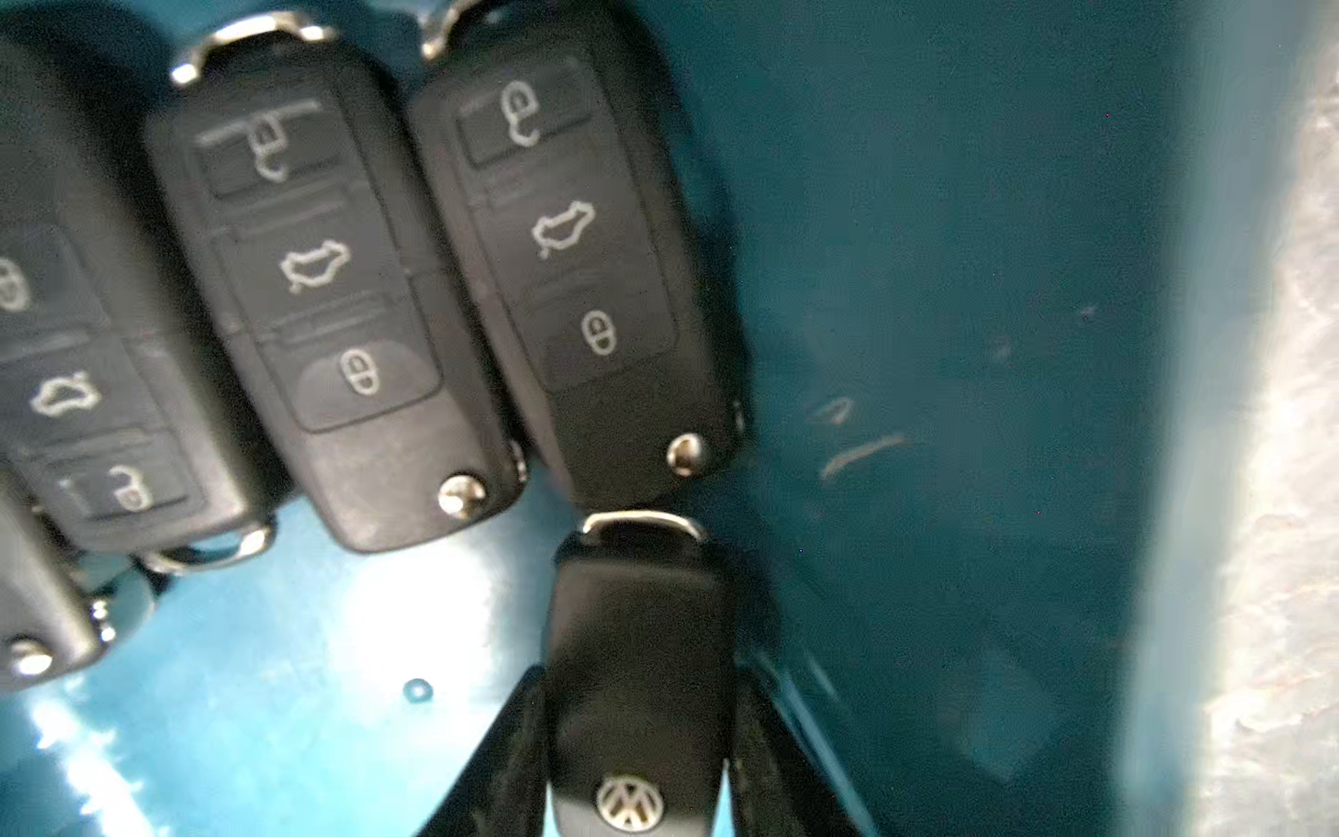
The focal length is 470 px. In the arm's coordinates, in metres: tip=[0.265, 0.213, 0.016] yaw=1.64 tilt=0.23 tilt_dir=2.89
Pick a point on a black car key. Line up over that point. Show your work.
Black car key: pixel (637, 653)
Spot straight below the gripper: (647, 687)
Offset right in the image ≈ -0.003 m
Offset up in the image ≈ 0.016 m
Image right, in the arm's axes = (cos(yaw), sin(yaw)) = (cos(1.64), sin(1.64)) = (-0.069, 0.998)
Image up, in the arm's axes = (-sin(yaw), cos(yaw)) = (-0.998, -0.069)
Move = offset right × image right + offset up × image up = -0.003 × (-0.069, 0.998) + 0.016 × (-0.998, -0.069) = (-0.016, -0.004) m
New position = tip + move = (0.265, 0.213) + (-0.016, -0.004) = (0.249, 0.209) m
Length of the move = √((-0.016)² + (-0.004)²) = 0.016 m
Lined up to begin with (within 0.02 m)? 0.016 < 0.02, so yes
